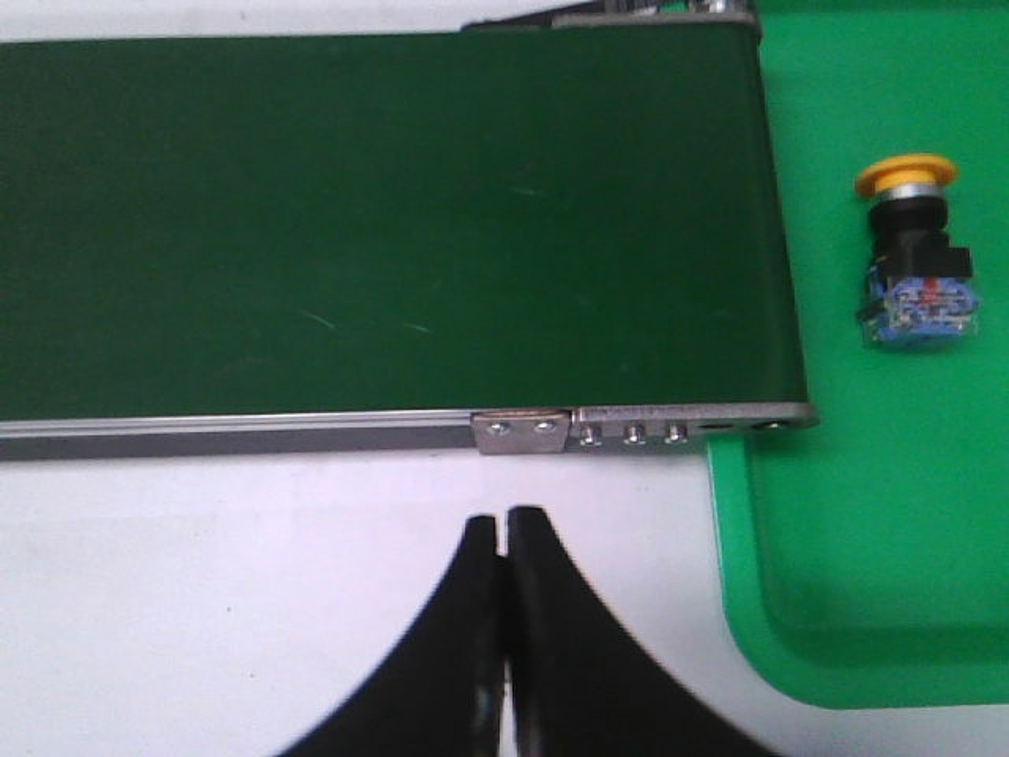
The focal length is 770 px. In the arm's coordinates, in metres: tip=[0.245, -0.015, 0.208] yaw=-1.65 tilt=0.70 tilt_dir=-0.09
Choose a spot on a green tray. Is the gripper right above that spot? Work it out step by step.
Green tray: at (860, 600)
Going straight down, the gripper lands at: (516, 608)
Error right in the image: about 0.133 m
Error up in the image: about 0.005 m
Image right, in the arm's axes = (cos(yaw), sin(yaw)) = (cos(-1.65), sin(-1.65)) = (-0.079, -0.997)
Image up, in the arm's axes = (-sin(yaw), cos(yaw)) = (0.997, -0.079)
Move = error right * image right + error up * image up = 0.133 * (-0.079, -0.997) + 0.005 * (0.997, -0.079) = (-0.006, -0.133) m
New position = tip + move = (0.245, -0.015) + (-0.006, -0.133) = (0.239, -0.148) m
Distance to move = sqrt((-0.006)^2 + (-0.133)^2) = 0.133 m
Lined up (within 0.02 m)? 0.133 >= 0.02, so no
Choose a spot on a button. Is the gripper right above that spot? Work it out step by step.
Button: at (913, 254)
Going straight down, the gripper lands at: (516, 608)
Error right in the image: about 0.158 m
Error up in the image: about 0.131 m
Image right, in the arm's axes = (cos(yaw), sin(yaw)) = (cos(-1.65), sin(-1.65)) = (-0.079, -0.997)
Image up, in the arm's axes = (-sin(yaw), cos(yaw)) = (0.997, -0.079)
Move = error right * image right + error up * image up = 0.158 * (-0.079, -0.997) + 0.131 * (0.997, -0.079) = (0.118, -0.168) m
New position = tip + move = (0.245, -0.015) + (0.118, -0.168) = (0.363, -0.183) m
Distance to move = sqrt(0.118^2 + (-0.168)^2) = 0.205 m
Lined up (within 0.02 m)? 0.205 >= 0.02, so no
